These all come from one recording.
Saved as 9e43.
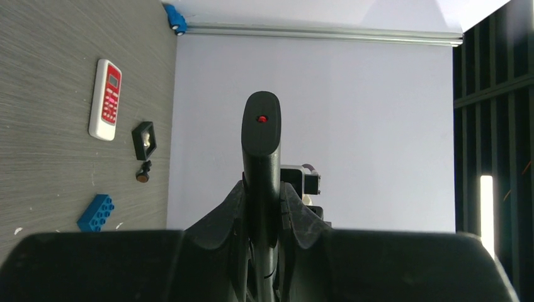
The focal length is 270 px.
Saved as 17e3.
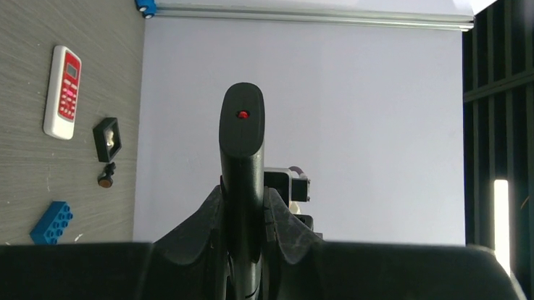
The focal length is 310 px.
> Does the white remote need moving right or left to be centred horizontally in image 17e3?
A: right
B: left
A
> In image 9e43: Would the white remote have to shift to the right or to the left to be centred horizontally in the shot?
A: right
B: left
A
